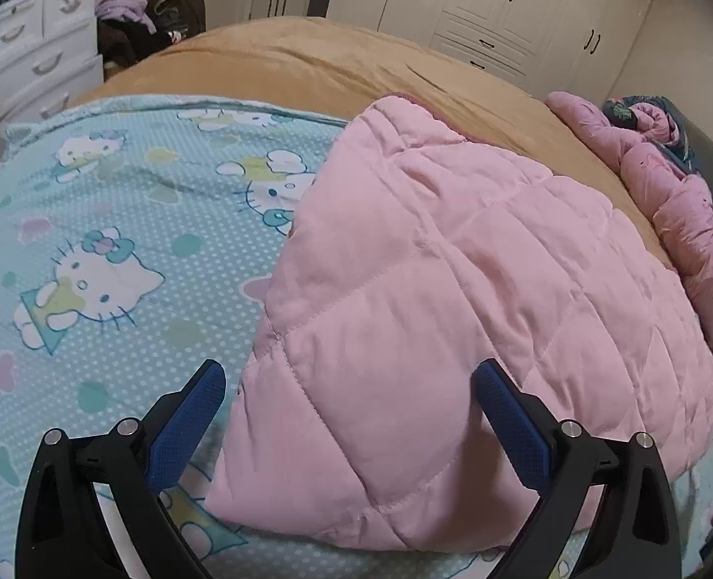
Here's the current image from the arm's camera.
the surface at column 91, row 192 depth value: 18.1 centimetres
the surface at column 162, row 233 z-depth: 18.6 centimetres
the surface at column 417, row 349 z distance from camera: 10.4 centimetres
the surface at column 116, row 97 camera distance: 25.1 centimetres
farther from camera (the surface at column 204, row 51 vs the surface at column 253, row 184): the surface at column 204, row 51
